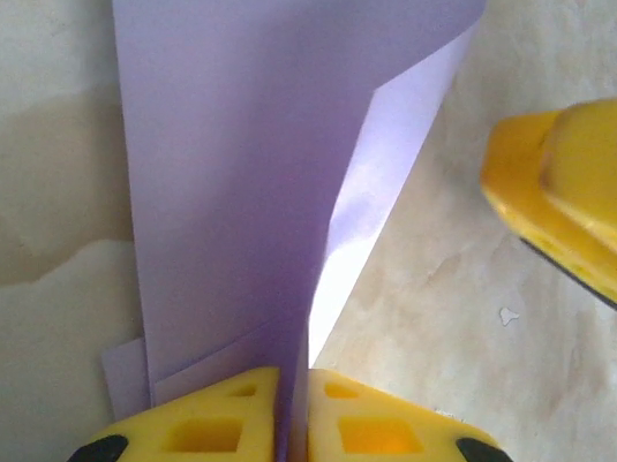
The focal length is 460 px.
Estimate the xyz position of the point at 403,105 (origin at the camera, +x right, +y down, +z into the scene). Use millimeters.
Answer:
(27, -37, 133)

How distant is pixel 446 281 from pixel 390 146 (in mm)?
48

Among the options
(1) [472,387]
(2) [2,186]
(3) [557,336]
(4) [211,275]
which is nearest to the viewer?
(2) [2,186]

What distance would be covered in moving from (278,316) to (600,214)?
6.2 cm

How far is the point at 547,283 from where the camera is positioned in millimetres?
200

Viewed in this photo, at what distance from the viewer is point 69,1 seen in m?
0.070

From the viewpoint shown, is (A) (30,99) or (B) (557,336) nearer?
(A) (30,99)

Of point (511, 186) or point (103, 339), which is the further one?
point (511, 186)

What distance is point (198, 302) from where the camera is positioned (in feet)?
0.281

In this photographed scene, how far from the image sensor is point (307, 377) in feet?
0.272

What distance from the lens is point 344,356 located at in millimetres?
114

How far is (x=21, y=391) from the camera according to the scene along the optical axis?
67 mm

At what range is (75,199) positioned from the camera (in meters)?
0.071

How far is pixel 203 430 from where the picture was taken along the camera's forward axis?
71 millimetres

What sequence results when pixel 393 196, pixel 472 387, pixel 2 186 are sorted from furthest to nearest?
1. pixel 472 387
2. pixel 393 196
3. pixel 2 186

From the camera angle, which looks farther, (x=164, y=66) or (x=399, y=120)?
(x=399, y=120)

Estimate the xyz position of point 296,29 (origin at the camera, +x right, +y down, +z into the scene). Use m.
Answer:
(-0.003, -0.045, 0.100)

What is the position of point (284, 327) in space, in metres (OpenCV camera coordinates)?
(-0.005, 0.021, 0.099)

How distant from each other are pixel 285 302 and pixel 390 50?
7.8 cm

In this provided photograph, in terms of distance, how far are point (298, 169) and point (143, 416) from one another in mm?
59

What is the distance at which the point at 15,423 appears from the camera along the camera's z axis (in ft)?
0.217
